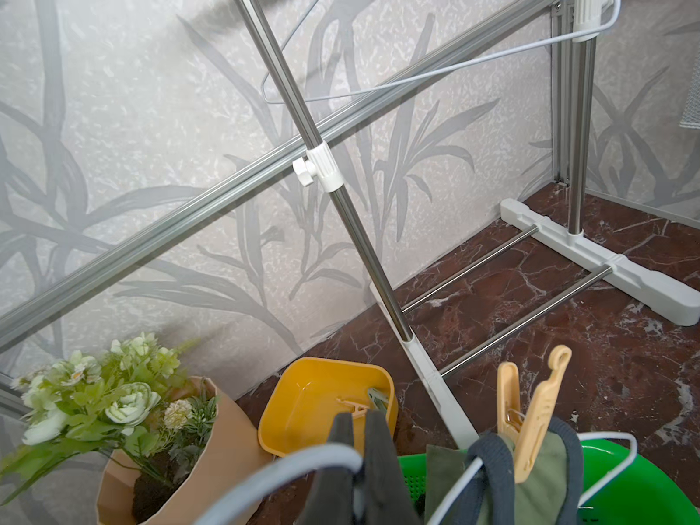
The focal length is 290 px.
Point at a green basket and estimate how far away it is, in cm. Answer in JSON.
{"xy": [640, 498], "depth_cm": 28.9}
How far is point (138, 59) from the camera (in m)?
0.398
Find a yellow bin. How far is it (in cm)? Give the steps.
Pixel: (316, 383)
Edges: (264, 412), (393, 387)
Apparent size = √((393 - 264)² + (412 - 387)²) = 131 px
True size ≈ 24.9 cm
Depth = focal length · true size / apparent size = 290 · 24.9 / 131 = 55.1 cm
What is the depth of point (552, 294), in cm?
55.0
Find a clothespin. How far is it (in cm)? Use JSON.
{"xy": [526, 431], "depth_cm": 15.8}
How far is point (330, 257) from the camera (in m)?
0.651
